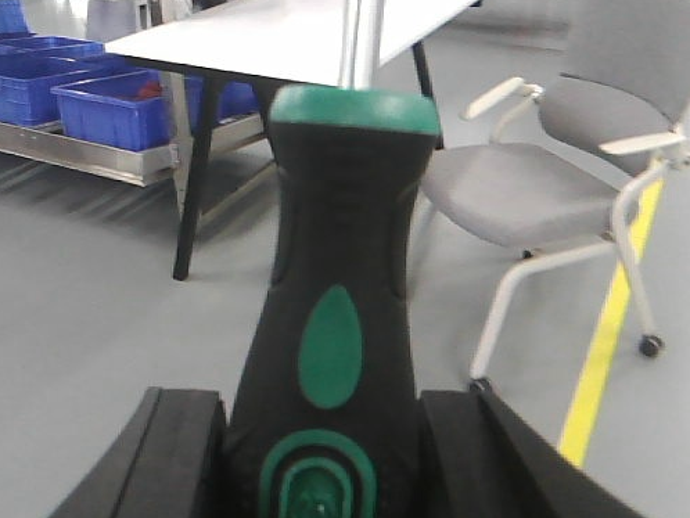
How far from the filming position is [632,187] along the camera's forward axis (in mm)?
1535

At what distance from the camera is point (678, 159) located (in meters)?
1.51

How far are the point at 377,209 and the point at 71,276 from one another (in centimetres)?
219.1

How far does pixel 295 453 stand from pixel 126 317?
1946 mm

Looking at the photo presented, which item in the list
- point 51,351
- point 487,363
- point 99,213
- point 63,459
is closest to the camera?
point 63,459

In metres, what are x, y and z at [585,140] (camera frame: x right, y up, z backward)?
(0.598, 0.296, -1.740)

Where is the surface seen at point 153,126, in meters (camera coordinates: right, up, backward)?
(-0.583, 0.403, -2.070)

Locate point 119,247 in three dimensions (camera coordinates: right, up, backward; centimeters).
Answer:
(-75.2, 4.0, -227.3)

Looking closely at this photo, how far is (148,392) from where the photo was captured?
4.20 inches

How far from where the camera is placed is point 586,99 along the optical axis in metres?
1.76

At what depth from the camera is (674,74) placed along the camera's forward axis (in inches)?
62.66

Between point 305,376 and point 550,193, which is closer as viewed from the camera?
point 305,376

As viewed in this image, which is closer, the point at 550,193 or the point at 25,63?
the point at 550,193

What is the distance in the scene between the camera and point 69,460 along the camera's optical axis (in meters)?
1.49

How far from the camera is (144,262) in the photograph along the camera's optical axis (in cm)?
218.9

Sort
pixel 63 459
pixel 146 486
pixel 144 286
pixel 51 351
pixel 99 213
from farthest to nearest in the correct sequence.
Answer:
pixel 99 213
pixel 144 286
pixel 51 351
pixel 63 459
pixel 146 486

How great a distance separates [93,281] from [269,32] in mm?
924

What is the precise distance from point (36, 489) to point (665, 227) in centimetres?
208.3

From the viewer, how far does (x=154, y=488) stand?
86 millimetres

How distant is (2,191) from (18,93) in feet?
1.87

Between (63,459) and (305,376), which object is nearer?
(305,376)

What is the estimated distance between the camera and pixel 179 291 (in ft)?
6.71

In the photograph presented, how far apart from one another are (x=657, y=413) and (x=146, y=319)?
1.34 meters
